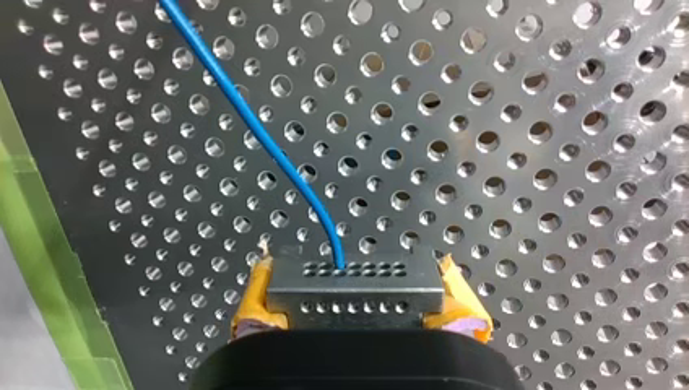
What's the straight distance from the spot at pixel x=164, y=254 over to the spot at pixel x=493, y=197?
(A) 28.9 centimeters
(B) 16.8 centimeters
B
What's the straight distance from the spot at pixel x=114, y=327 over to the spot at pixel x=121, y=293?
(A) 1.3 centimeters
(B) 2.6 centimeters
B
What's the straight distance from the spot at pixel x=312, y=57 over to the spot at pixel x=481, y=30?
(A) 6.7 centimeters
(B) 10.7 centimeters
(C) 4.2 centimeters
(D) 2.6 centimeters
A
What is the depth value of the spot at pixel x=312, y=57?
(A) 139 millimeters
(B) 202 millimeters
B
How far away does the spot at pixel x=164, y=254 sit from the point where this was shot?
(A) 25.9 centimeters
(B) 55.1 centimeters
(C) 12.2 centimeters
A
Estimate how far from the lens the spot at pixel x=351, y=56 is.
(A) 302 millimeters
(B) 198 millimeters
B
